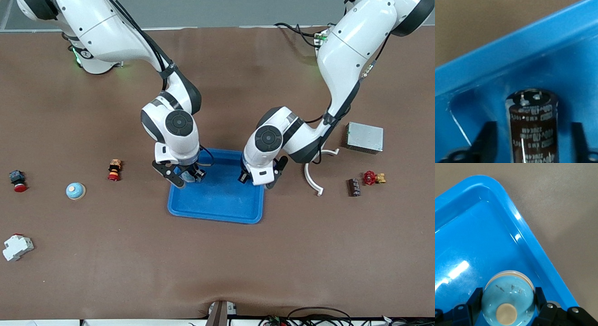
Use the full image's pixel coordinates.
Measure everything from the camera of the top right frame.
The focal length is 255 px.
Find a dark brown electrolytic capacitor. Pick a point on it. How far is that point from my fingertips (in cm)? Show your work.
Where the fingertips would meet: pixel (533, 144), depth ≈ 16.4 cm
Dark brown electrolytic capacitor: pixel (531, 140), depth ≈ 13.5 cm
Forward = object depth - fingertip depth = 13.5 - 16.4 = -2.9 cm
Right of the fingertips ≈ 0.1 cm
Down from the fingertips ≈ -1.3 cm
Total distance = √(forward² + right² + down²) = √((-2.9)² + 0.1² + (-1.3)²) = 3.2 cm
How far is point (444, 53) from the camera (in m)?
0.156
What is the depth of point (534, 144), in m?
0.136
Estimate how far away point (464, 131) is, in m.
0.165
